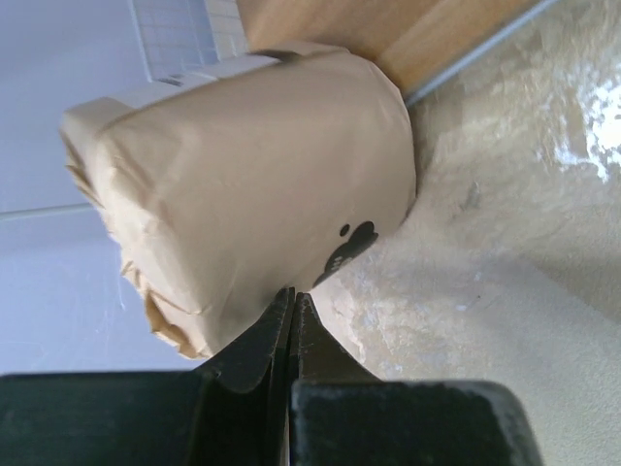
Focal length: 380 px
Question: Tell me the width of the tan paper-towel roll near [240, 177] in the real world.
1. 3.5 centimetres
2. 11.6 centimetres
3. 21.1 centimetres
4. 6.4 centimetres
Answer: 2. 11.6 centimetres

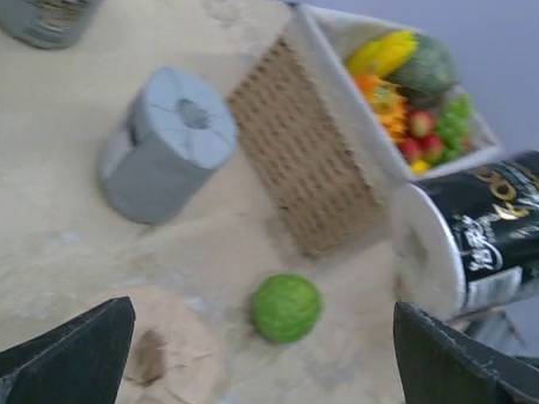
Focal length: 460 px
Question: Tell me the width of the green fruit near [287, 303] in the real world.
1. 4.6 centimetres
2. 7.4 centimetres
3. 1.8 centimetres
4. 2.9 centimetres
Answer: 2. 7.4 centimetres

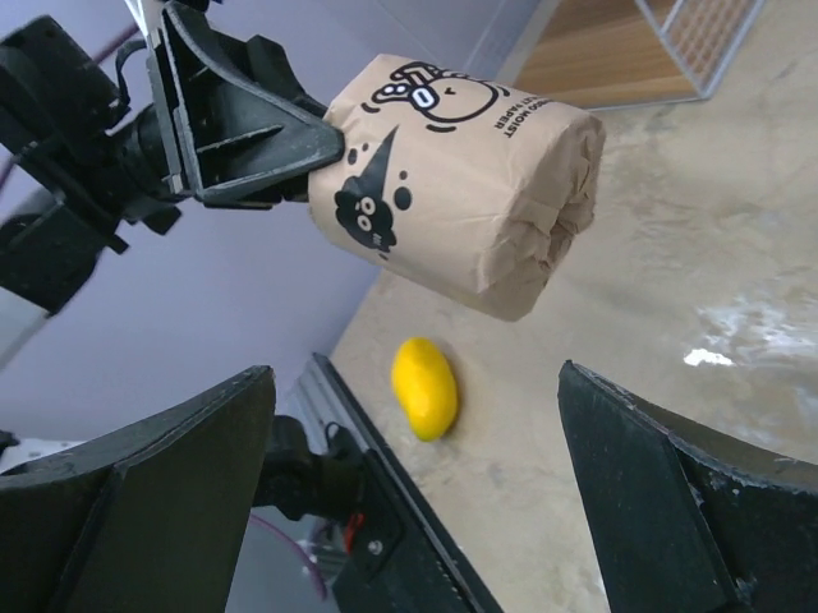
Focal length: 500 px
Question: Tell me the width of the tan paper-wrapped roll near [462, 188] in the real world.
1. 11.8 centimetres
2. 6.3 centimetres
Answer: 1. 11.8 centimetres

